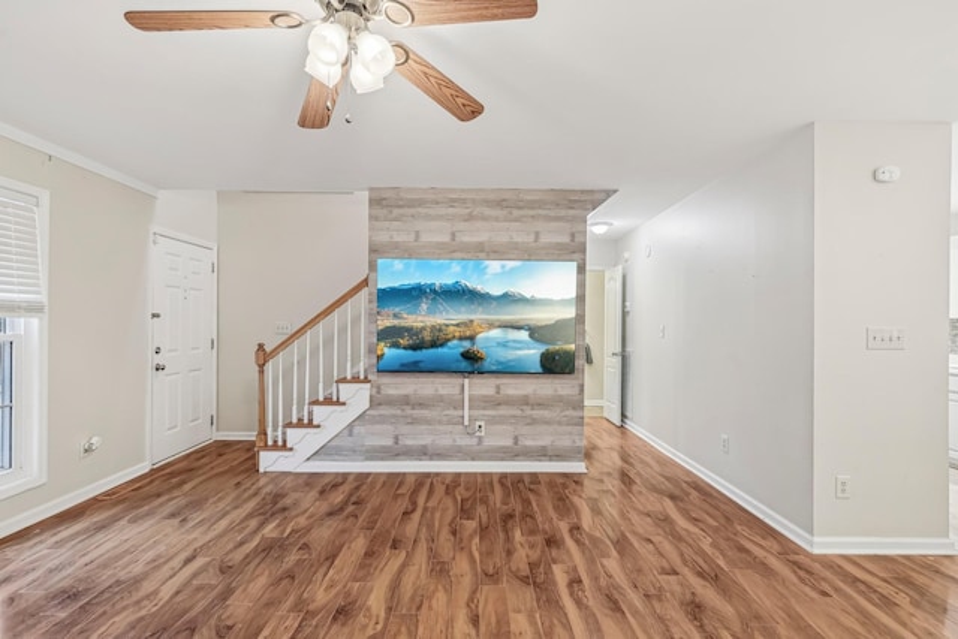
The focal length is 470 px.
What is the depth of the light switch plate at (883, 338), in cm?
271.3
